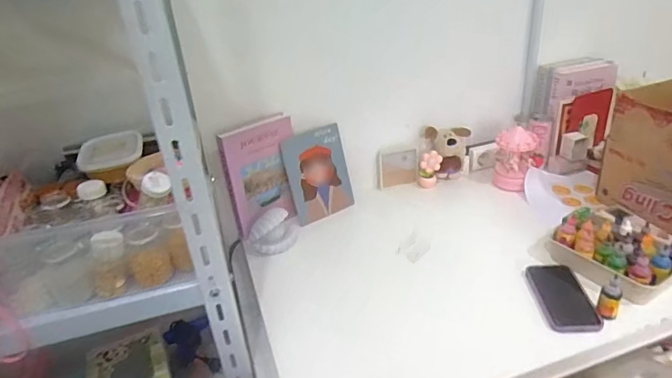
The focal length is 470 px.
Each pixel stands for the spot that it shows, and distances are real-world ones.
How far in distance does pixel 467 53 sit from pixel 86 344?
100.8 centimetres

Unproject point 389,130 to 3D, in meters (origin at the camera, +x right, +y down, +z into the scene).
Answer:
(0.132, -0.145, 1.150)

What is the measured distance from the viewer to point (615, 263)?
775 mm

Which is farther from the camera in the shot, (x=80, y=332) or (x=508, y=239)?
(x=508, y=239)

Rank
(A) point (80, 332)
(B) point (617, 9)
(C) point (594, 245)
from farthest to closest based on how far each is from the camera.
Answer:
(B) point (617, 9)
(C) point (594, 245)
(A) point (80, 332)

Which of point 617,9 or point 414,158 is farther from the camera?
point 617,9

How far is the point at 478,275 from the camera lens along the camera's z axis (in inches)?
33.57

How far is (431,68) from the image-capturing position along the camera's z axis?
44.41 inches

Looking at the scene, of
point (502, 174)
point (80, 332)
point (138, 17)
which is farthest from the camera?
point (502, 174)

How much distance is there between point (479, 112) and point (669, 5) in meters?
0.678

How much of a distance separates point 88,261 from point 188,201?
0.537 ft

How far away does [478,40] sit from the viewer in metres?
1.104

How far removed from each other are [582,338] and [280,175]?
0.626 meters

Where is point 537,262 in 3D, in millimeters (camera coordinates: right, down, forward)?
(366, 133, 850)

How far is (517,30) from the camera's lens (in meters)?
1.082

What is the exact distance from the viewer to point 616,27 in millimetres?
1349

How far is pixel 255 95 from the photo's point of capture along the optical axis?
1.014 metres

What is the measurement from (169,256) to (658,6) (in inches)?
57.29

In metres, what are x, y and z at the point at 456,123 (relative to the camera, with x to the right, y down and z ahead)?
(0.305, -0.166, 1.184)

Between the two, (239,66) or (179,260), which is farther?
(239,66)

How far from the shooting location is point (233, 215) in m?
1.032

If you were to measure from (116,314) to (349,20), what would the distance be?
777mm

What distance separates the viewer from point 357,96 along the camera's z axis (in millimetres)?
1125
